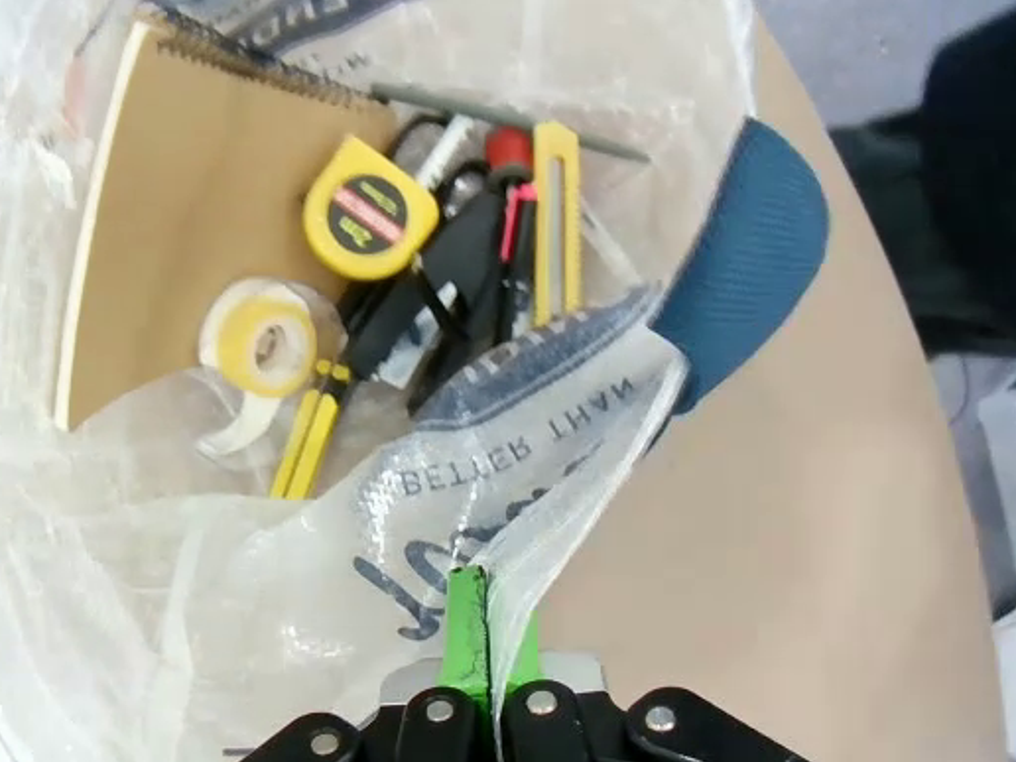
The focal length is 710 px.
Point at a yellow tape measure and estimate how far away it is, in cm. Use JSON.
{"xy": [369, 215], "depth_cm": 32.6}
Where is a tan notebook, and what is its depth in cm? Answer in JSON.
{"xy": [217, 136], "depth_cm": 25.0}
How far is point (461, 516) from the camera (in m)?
0.196
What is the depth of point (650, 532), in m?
0.394
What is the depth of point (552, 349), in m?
0.216
